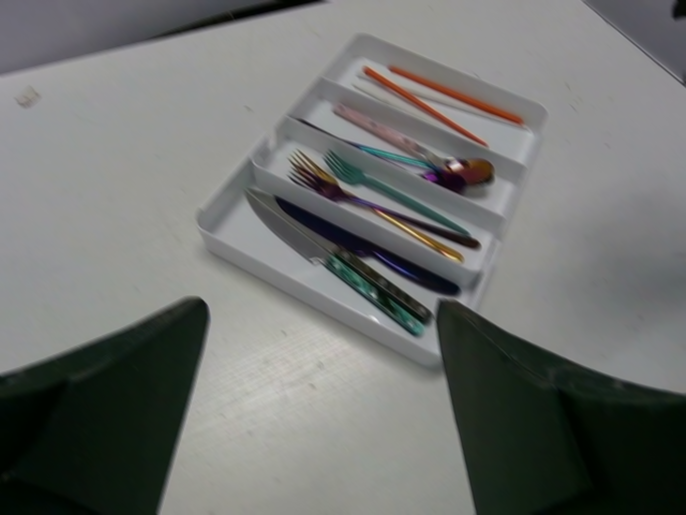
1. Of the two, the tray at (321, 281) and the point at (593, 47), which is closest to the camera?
tray at (321, 281)
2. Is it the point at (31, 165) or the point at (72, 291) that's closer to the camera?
point at (72, 291)
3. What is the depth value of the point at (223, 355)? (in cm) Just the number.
38.2
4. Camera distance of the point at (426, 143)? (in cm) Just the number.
50.8
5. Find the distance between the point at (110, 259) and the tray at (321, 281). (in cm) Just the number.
21.3
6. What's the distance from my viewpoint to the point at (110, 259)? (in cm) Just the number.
41.7
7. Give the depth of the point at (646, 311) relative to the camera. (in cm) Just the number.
42.9
